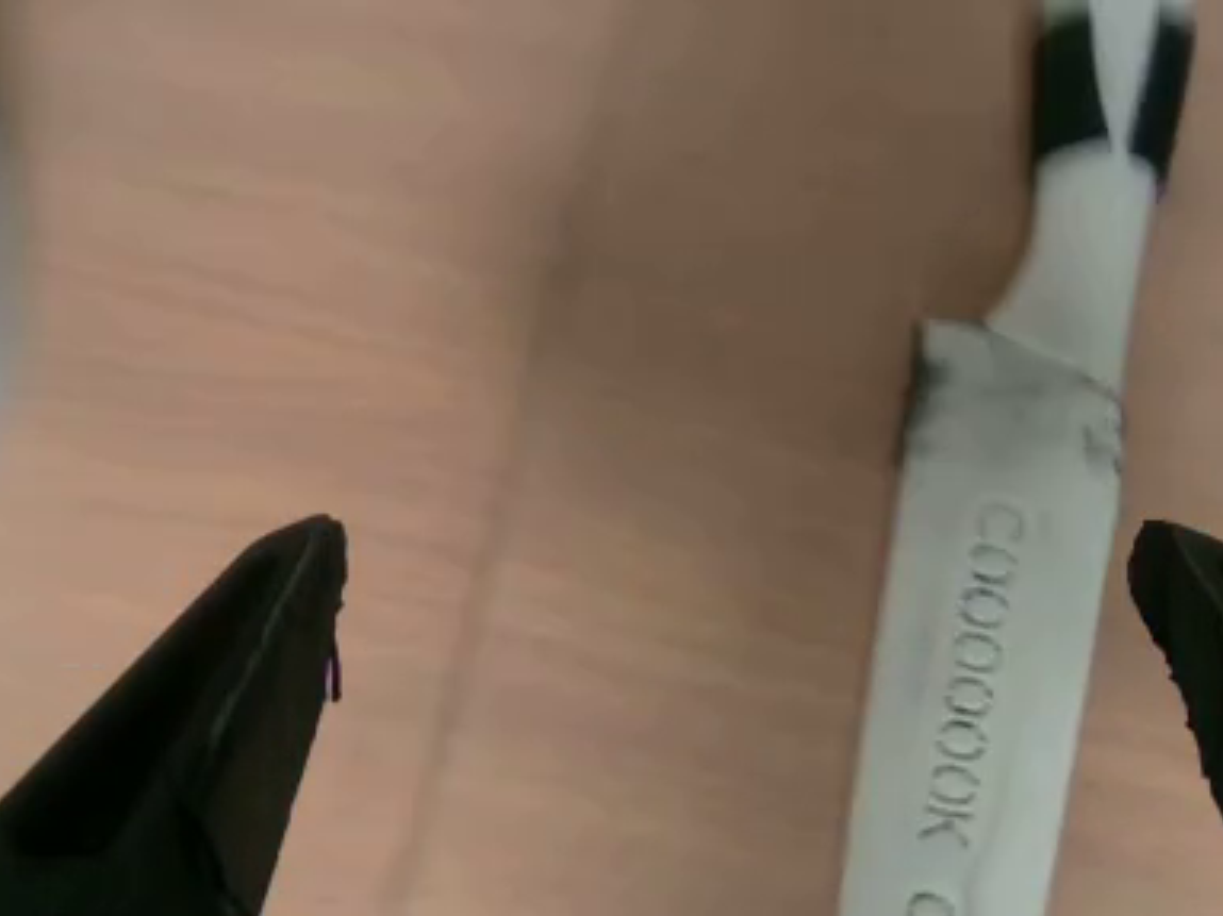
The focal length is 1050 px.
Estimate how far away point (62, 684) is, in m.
0.247
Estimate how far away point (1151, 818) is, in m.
0.235
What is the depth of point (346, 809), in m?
0.241
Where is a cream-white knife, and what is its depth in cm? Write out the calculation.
Position in the image: (978, 767)
Edges: (892, 538), (1107, 571)
Size in pixels = √((1107 - 892)² + (571 - 538)²) = 218 px
Actual size ≈ 4.7 cm
Distance from the camera = focal length × actual size / size in pixels = 1050 × 4.7 / 218 = 22.6 cm
